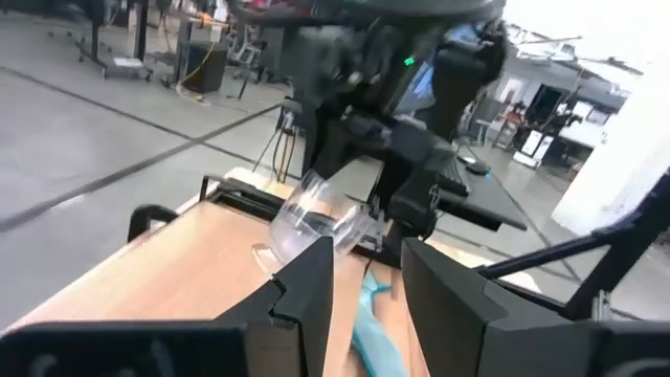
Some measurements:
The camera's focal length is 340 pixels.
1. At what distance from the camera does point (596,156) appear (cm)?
387 centimeters
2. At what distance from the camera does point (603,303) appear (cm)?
59 centimeters
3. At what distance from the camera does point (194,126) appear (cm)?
336 centimeters
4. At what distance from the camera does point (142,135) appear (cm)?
285 centimeters
